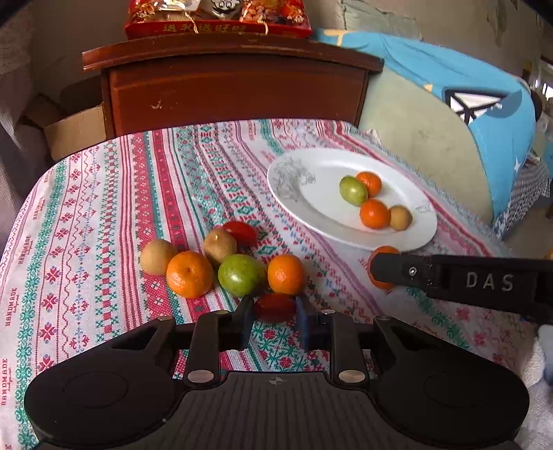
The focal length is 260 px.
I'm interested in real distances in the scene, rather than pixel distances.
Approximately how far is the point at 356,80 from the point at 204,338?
489 millimetres

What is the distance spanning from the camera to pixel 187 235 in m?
0.212

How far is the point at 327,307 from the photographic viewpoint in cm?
17.8

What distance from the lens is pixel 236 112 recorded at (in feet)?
1.141

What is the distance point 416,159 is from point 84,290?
499 millimetres

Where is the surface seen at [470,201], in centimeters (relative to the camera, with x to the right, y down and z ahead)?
(30.4, -5.8, 31.9)

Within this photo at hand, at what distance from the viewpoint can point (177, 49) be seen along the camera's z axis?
234mm

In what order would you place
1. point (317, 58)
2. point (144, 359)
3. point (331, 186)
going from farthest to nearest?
point (317, 58) → point (331, 186) → point (144, 359)

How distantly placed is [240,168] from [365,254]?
179 mm

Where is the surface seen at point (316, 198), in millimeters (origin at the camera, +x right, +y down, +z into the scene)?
(41, -43, 272)

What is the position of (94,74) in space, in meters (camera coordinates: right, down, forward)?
(-0.490, -0.437, 0.447)

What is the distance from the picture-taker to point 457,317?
6.86 inches

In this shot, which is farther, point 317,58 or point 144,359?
point 317,58

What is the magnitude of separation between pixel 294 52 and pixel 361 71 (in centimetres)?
15.8

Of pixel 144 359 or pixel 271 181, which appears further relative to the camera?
pixel 271 181

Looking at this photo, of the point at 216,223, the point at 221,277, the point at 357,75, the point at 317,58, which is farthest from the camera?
the point at 357,75

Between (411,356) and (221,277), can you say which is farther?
(221,277)

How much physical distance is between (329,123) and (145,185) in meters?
0.328

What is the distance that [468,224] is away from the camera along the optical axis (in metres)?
0.279

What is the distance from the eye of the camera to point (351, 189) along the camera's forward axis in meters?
0.260

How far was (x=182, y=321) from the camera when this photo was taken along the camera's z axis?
15.7 cm

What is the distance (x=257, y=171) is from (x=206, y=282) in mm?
176

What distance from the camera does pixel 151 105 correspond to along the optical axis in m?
0.280
